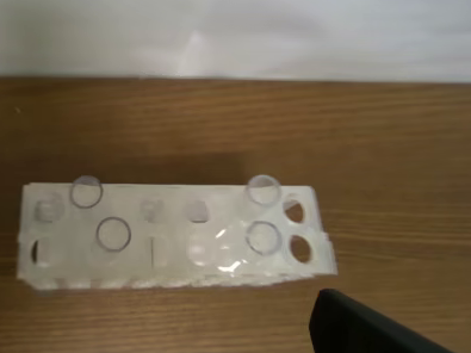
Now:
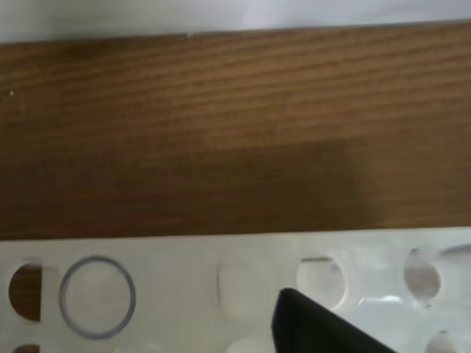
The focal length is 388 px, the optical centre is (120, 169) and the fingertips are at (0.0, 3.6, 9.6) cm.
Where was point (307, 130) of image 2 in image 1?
[215, 146]
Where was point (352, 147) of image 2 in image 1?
[243, 158]
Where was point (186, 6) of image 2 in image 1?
[137, 60]
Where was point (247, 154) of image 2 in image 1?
[176, 159]
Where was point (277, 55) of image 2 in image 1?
[198, 96]
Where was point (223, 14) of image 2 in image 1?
[163, 66]
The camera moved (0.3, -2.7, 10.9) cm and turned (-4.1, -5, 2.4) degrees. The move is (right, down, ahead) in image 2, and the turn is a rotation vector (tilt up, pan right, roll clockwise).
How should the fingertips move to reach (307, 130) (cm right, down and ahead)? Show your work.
Match in image 1: (215, 146)
Lens distortion: small
Without the rotation = (215, 146) rotated by (4.1, 5, -2.4) degrees = (251, 112)
Shift in x = 251 - 307 = -56 px
Pixels from centre = 251 - 120 = 131 px
Depth = (focal length * move right - pixels from centre * move ahead) / shift = (388 * 0.3 - 131 * 10.9) / (-56) = (116.4 - 1427.9) / (-56) = -1311.5 / (-56) = 23.4 cm
Right of the camera = (x - centre x) * depth / focal length = (307 - 120) * 23.4 / 388 = 11.3 cm
Down from the camera = (y - centre y) * depth / focal length = (130 - 169) * 23.4 / 388 = -2.4 cm
From the fingertips = (right, down, depth) - fingertips = (11.3, -2.4, 23.4) - (0.0, 3.6, 9.6) = (11.3, -6.0, 13.8) cm
Would closing now pinch that exact spot? no
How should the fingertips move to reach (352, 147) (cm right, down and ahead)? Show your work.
Match in image 1: (243, 158)
Lens distortion: small
Without the rotation = (243, 158) rotated by (4.1, 5, -2.4) degrees = (281, 123)
Shift in x = 281 - 352 = -71 px
Pixels from centre = 281 - 120 = 161 px
Depth = (focal length * move right - pixels from centre * move ahead) / shift = (388 * 0.3 - 161 * 10.9) / (-71) = (116.4 - 1754.9) / (-71) = -1638.5 / (-71) = 23.1 cm
Right of the camera = (x - centre x) * depth / focal length = (352 - 120) * 23.1 / 388 = 13.8 cm
Down from the camera = (y - centre y) * depth / focal length = (147 - 169) * 23.1 / 388 = -1.3 cm
From the fingertips = (right, down, depth) - fingertips = (13.8, -1.3, 23.1) - (0.0, 3.6, 9.6) = (13.8, -4.9, 13.5) cm
Would closing now pinch that exact spot? no
